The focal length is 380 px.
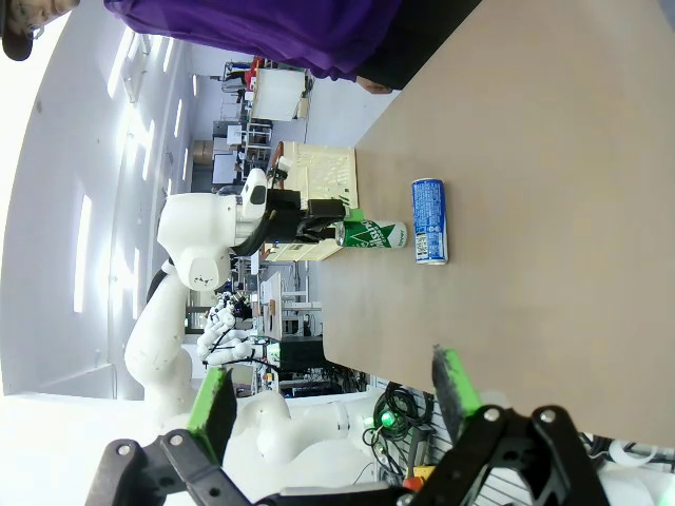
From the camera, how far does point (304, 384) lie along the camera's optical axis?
3.09 m

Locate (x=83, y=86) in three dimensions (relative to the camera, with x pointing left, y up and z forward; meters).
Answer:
(2.074, 1.415, 2.394)

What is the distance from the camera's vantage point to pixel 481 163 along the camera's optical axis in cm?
53.4

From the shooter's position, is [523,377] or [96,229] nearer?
[523,377]

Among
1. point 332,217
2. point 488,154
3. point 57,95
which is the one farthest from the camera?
point 57,95

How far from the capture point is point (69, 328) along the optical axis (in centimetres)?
234.9

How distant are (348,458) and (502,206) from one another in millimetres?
868

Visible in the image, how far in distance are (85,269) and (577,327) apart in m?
3.31

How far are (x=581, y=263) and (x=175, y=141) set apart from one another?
535.4 cm

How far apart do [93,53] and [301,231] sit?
3.21 meters

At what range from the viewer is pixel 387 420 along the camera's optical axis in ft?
3.05

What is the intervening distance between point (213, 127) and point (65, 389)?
12.951 feet

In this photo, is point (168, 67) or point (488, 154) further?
point (168, 67)

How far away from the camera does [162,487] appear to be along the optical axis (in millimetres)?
90

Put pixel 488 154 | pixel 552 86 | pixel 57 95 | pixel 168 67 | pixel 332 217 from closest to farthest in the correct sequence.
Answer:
pixel 552 86 → pixel 488 154 → pixel 332 217 → pixel 57 95 → pixel 168 67

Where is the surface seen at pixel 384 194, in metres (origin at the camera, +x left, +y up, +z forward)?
(-0.109, 0.156, 0.888)

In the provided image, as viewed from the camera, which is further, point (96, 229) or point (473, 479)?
point (96, 229)

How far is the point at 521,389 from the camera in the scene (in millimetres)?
420

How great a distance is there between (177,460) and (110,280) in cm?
371.1

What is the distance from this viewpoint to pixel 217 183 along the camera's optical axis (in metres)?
4.97

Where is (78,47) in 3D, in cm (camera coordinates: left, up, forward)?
(205.4, 168.2, 217.6)

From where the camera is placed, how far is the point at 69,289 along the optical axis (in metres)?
2.40

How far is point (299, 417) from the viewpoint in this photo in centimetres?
95.8
